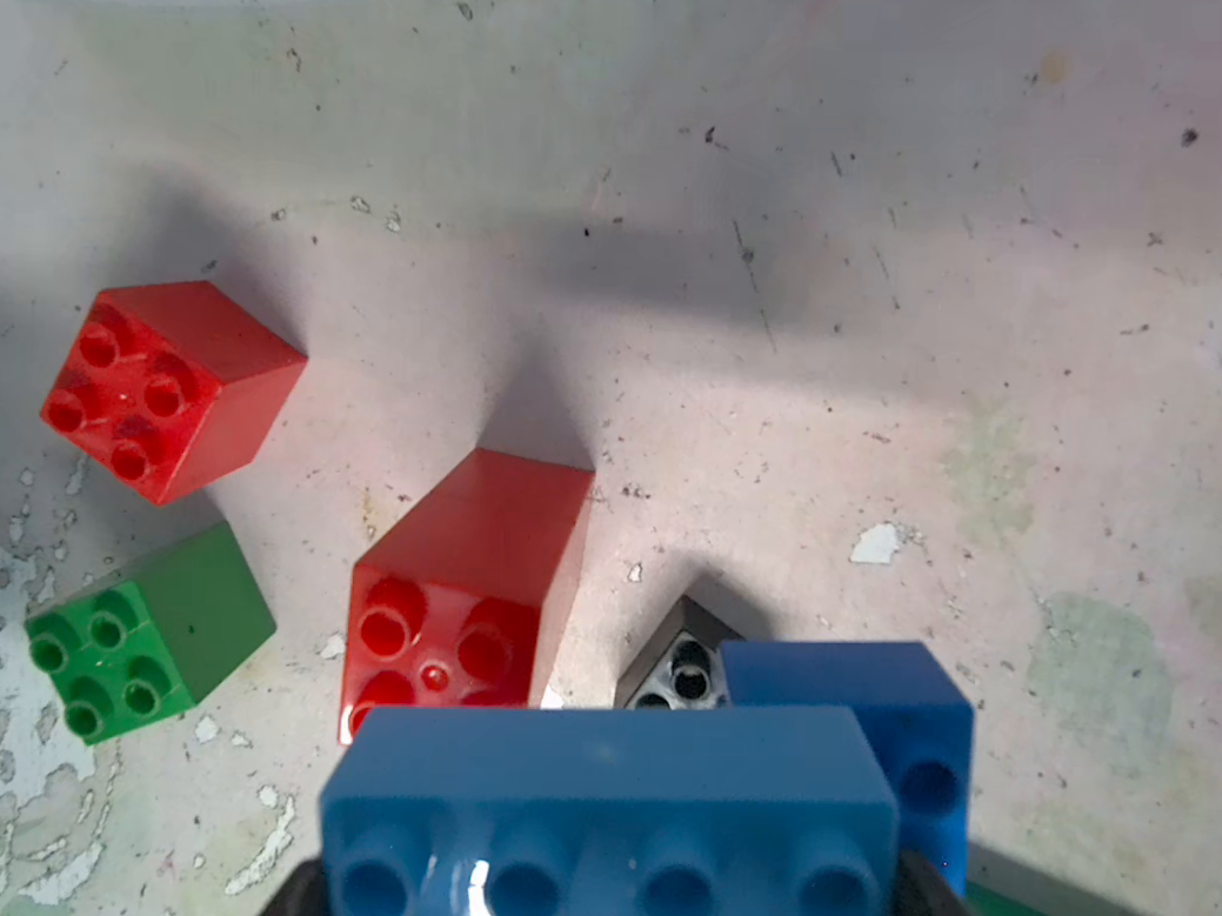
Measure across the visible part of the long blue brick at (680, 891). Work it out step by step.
Real span ≈ 5.4 cm
Edge pixels: (332, 891), (890, 891)
Apparent span = 890 − 332 = 558 px
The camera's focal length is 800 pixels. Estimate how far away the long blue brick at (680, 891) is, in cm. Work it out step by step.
Distance = focal length × real span / apparent span = 800 × 5.4 / 558 = 7.7 cm
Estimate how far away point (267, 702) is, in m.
0.232
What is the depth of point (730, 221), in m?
0.191
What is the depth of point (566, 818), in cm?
7.8
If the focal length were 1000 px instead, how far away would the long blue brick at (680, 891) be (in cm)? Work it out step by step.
Distance = focal length × real span / apparent span = 1000 × 5.4 / 558 = 9.7 cm
